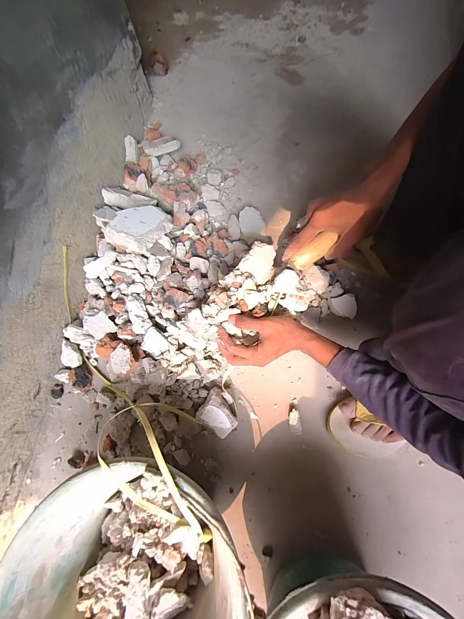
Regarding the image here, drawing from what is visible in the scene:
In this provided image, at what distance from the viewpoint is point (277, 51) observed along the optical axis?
2.343ft

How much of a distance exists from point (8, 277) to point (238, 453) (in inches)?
18.70

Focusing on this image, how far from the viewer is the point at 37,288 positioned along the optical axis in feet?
1.391

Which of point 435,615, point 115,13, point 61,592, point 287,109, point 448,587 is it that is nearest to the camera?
point 435,615

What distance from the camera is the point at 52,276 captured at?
0.450 m

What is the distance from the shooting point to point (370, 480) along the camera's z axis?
41.0cm

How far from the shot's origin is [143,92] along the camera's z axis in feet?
2.035

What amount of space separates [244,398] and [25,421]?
39.7 centimetres

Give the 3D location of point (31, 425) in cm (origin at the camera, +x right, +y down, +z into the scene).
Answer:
(-37.0, 21.3, 44.4)

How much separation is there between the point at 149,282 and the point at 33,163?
251 millimetres

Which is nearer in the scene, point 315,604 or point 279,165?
point 315,604

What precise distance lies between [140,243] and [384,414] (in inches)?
17.54

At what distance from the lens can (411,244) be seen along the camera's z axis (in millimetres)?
445

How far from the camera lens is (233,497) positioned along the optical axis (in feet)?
1.352

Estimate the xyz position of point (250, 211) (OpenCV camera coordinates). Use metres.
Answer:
(0.042, -0.217, 0.534)

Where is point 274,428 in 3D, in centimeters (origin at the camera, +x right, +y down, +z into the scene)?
(7.8, 21.6, 43.9)

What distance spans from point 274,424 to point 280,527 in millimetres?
151

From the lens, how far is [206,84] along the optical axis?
67.8 cm

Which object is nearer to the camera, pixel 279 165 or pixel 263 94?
pixel 279 165

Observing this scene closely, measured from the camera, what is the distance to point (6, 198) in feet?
1.151

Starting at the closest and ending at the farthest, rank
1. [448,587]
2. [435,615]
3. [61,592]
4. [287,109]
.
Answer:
[435,615], [61,592], [448,587], [287,109]

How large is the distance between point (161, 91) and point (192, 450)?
93.1 cm
